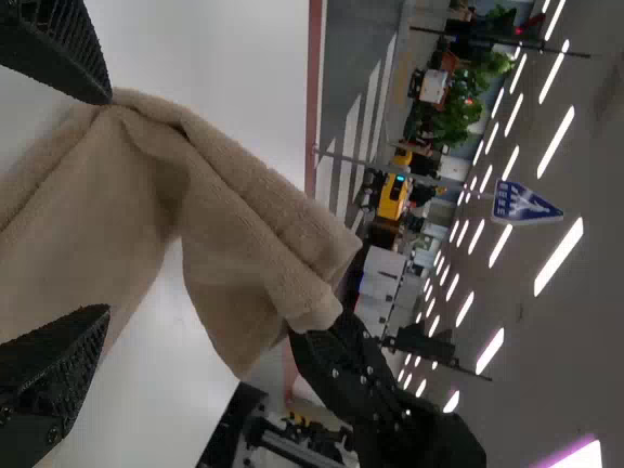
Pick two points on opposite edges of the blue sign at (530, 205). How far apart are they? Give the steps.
Real span ≈ 46.1 cm
Opposite edges: (494, 201), (557, 208)
Apparent span = √((557 − 494)² + (208 − 201)²) = 63 px
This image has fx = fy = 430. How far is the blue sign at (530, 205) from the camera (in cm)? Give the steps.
Depth = focal length × real span / apparent span = 430 × 46.1 / 63 = 314.7 cm
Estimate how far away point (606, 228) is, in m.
4.151
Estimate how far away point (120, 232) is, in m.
0.304
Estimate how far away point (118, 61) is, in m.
0.287
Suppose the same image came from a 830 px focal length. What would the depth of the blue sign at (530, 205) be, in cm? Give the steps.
Depth = focal length × real span / apparent span = 830 × 46.1 / 63 = 607.3 cm
